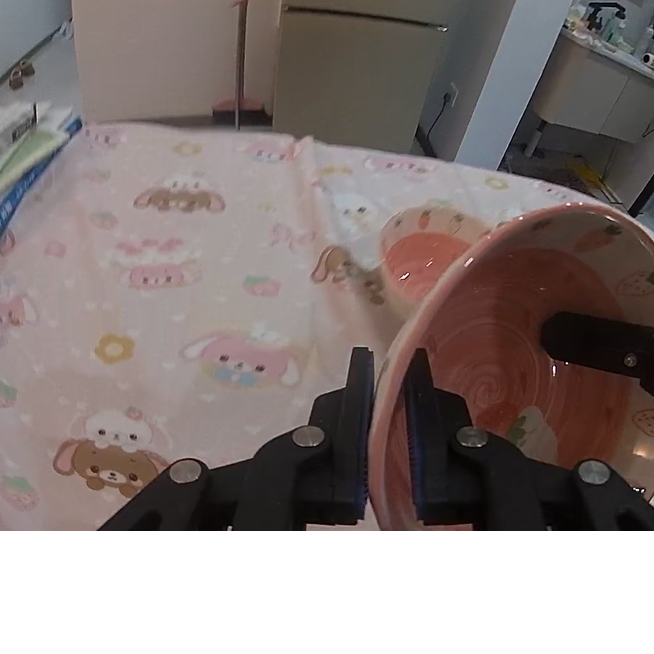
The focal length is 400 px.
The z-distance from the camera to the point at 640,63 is 121 cm.
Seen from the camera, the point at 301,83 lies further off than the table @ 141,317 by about 82 cm.
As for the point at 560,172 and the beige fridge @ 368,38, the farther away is the point at 560,172.
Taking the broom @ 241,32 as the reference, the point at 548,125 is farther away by 67 cm.
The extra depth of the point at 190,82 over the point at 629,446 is 130 cm.
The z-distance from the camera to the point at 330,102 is 116 cm.
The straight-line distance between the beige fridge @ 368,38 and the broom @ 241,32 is 44 cm.
